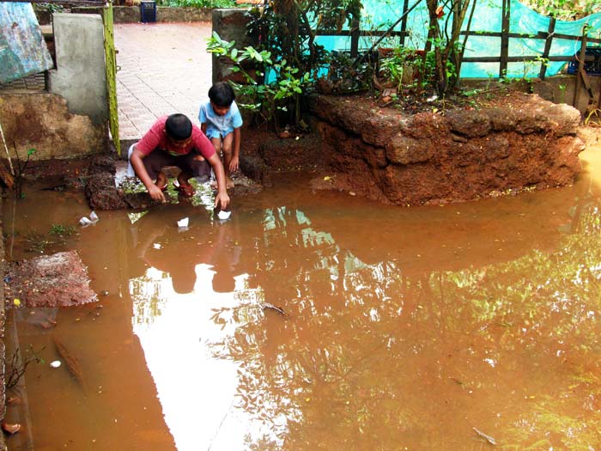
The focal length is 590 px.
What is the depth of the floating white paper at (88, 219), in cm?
493.4
